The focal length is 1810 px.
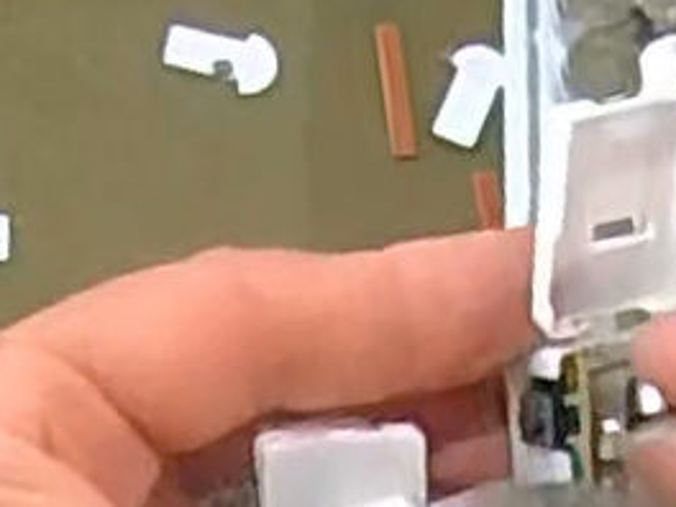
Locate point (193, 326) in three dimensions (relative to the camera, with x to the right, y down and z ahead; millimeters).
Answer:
(-16, 8, 197)

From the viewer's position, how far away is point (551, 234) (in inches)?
7.90

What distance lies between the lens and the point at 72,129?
0.270 m

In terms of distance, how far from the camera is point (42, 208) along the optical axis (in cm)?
26.6

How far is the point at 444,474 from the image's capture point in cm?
22.0

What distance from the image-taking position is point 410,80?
280mm

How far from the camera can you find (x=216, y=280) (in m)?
0.201

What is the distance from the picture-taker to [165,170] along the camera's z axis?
0.270m

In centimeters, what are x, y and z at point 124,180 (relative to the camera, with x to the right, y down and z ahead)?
(-3.2, -1.1, 26.9)

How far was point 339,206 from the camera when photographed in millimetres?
272

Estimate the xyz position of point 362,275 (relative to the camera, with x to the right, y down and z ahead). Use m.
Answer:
(0.003, 0.002, 0.203)

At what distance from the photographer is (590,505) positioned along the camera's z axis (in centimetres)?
20.0
